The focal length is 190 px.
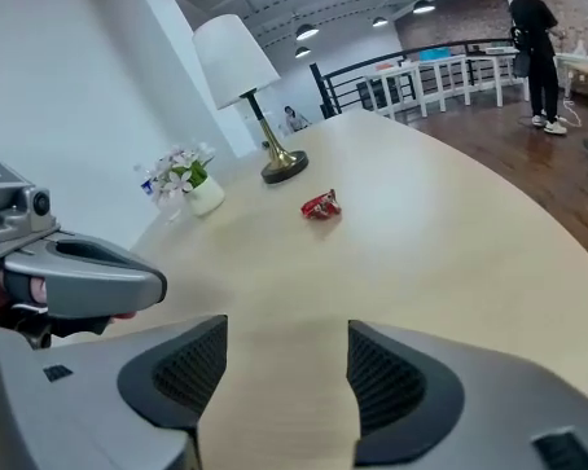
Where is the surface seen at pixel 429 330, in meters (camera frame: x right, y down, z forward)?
(0.106, 0.077, 0.129)

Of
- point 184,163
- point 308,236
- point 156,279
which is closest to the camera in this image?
point 156,279

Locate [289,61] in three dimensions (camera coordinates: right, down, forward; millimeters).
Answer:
(-112, -4740, 4220)

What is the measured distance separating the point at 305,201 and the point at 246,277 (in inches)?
6.61

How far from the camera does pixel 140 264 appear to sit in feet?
0.381

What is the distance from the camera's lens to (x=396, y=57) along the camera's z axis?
221.8 centimetres

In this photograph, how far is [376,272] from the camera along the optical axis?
0.189 metres

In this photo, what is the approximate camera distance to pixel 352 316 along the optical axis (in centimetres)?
16.7

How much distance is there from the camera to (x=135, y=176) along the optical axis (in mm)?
725

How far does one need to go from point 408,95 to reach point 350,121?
3346mm

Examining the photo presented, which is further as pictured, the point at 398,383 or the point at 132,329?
the point at 132,329

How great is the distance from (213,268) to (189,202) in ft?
0.915

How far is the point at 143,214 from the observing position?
73.4cm

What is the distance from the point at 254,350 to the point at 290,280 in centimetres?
8.7

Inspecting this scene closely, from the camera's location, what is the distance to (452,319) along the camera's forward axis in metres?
0.125

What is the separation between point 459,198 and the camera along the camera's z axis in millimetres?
201

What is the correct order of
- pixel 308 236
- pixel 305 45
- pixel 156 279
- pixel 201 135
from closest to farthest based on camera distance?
pixel 156 279
pixel 308 236
pixel 201 135
pixel 305 45

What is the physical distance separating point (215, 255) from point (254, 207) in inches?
5.35

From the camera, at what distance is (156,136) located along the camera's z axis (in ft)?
2.890

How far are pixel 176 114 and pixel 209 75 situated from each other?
38.38 inches

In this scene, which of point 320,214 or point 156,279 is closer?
point 156,279

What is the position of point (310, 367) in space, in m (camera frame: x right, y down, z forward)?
(0.014, 0.112, 0.149)

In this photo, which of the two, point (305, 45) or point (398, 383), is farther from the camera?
point (305, 45)
